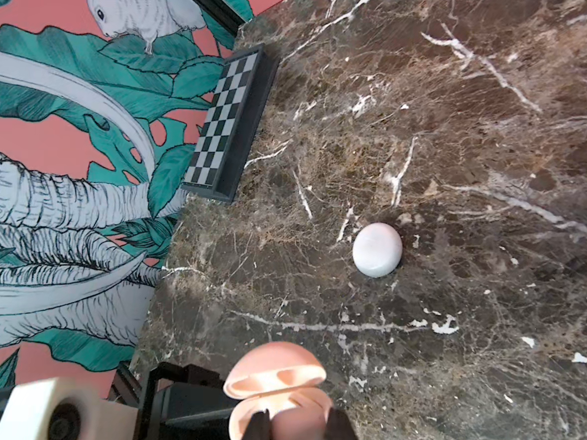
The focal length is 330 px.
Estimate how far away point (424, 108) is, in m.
0.346
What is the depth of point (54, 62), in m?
0.560
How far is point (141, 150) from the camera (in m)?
0.667
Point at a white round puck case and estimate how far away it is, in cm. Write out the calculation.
Location: (376, 249)
Opposite edges: (353, 262), (401, 238)
Span in the image = √((401 - 353)² + (262 - 238)²) = 54 px
Actual span ≈ 5.0 cm
Depth = focal length × actual span / span in the image = 330 × 5.0 / 54 = 30.6 cm
